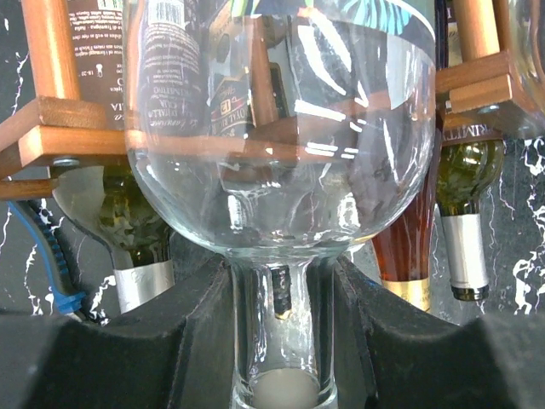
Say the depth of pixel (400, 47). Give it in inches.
Roughly 3.7 inches from the viewpoint.

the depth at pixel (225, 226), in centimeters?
Maybe 9.4 centimeters.

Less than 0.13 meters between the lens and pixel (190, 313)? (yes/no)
yes

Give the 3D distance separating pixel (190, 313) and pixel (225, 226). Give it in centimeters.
Roughly 2.4 centimeters in a straight line.

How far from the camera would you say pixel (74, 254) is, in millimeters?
Its depth is about 339 millimeters.

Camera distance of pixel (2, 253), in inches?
It's roughly 13.1 inches from the lens.

